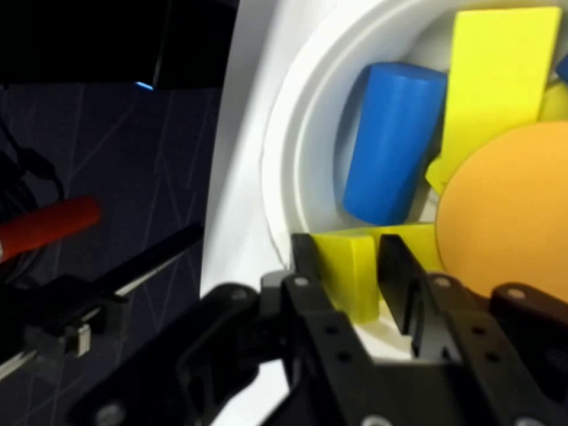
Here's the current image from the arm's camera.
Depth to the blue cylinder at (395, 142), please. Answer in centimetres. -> 17.8 centimetres
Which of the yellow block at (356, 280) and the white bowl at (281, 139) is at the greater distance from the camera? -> the white bowl
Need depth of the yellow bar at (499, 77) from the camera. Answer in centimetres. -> 16.1 centimetres
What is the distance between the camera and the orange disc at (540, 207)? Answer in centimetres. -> 14.6 centimetres
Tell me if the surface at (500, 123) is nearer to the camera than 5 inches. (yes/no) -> no
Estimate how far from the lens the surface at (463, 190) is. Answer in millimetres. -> 156 millimetres
